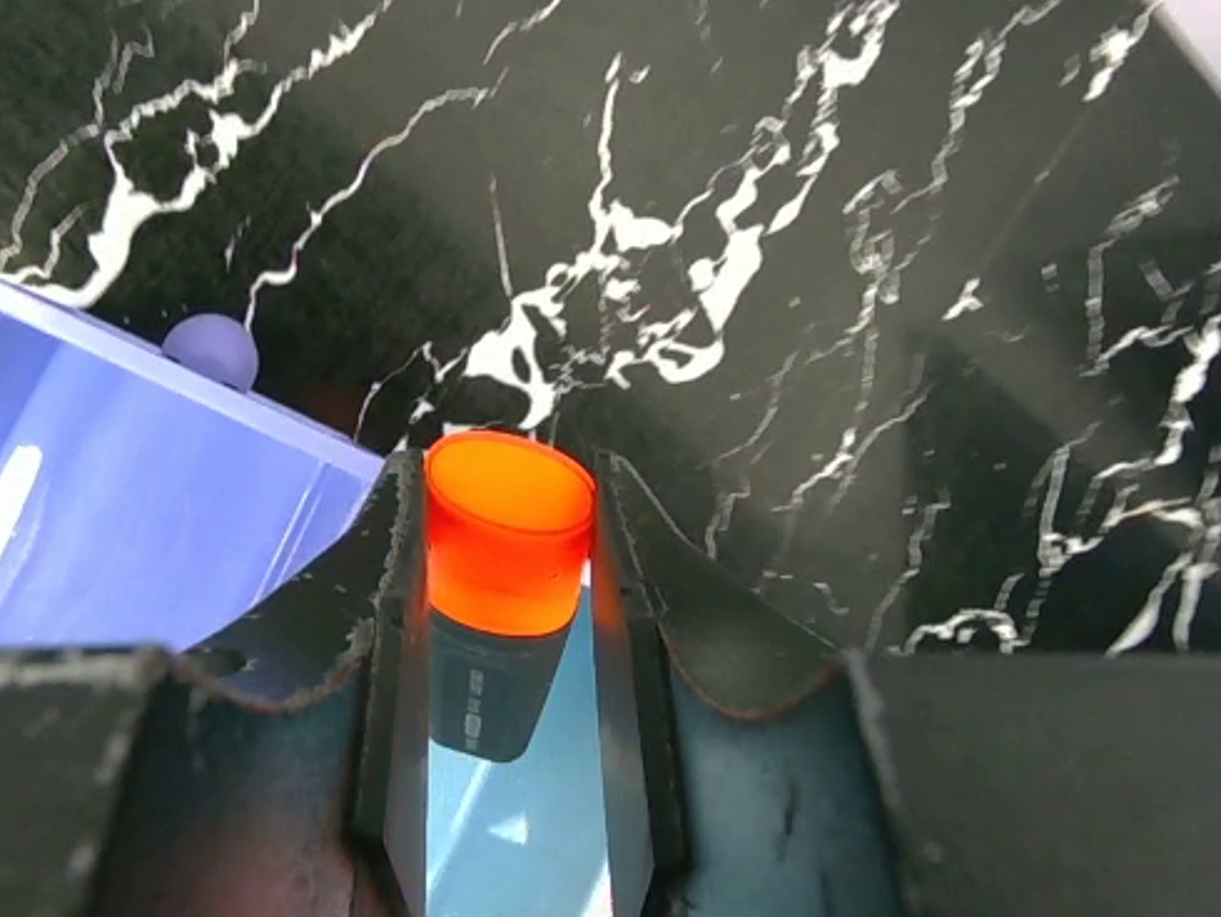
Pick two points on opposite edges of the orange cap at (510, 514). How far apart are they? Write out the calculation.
Physical span: about 2.8 cm
Edge pixels: (510, 434), (510, 634)
Apparent span = 634 - 434 = 200 px
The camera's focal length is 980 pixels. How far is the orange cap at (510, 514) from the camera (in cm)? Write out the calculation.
Depth = focal length * physical span / apparent span = 980 * 2.8 / 200 = 13.7 cm
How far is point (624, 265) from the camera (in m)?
0.270
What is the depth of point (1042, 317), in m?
0.315
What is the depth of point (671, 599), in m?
0.090
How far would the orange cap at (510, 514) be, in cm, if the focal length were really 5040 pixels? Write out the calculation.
Depth = focal length * physical span / apparent span = 5040 * 2.8 / 200 = 70.6 cm
